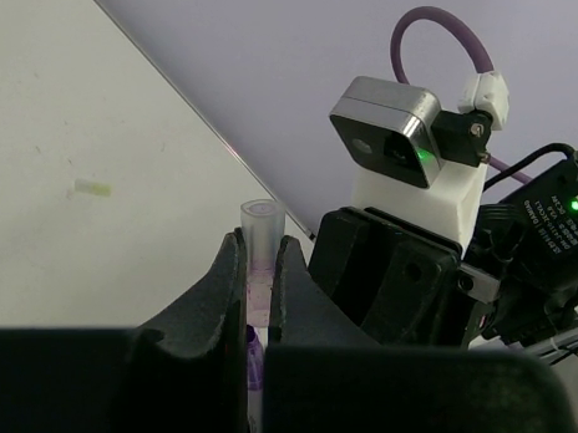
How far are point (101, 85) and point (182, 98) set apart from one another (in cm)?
14.5

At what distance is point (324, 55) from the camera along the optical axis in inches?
28.90

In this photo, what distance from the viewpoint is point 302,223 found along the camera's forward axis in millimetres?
860

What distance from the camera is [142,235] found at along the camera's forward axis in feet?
1.893

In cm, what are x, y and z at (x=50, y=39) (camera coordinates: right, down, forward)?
(-32.5, -24.2, 64.6)

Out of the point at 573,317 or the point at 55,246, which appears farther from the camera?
the point at 55,246

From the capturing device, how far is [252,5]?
73.9 centimetres

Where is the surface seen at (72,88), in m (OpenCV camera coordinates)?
(-0.283, -0.167, 0.626)

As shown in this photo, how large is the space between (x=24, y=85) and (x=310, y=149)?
429 mm

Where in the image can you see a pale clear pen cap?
(263, 230)

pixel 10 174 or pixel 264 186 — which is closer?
pixel 10 174

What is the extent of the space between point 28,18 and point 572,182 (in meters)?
0.687

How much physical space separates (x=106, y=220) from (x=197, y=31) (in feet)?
1.299

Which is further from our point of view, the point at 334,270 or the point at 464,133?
the point at 334,270

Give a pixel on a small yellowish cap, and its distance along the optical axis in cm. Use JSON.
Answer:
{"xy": [91, 187], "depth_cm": 56.3}

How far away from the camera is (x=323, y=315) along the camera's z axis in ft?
0.293

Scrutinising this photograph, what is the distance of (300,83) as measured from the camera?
76.7cm

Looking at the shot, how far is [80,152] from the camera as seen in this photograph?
0.578 m

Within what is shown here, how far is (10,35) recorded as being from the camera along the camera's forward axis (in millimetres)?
601
